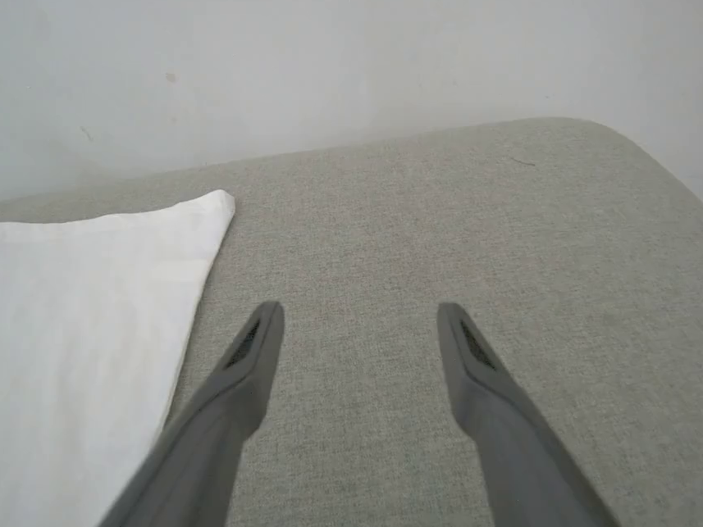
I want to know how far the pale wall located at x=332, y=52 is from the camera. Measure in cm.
Approximately 44.0 cm.

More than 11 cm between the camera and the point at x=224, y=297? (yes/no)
Yes

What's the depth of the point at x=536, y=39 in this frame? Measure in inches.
Its depth is about 17.5 in.

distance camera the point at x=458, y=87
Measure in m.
Its depth is about 0.482 m.

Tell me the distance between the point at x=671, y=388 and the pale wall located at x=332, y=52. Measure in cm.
roughly 42.4 cm

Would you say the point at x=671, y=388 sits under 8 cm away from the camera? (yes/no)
No

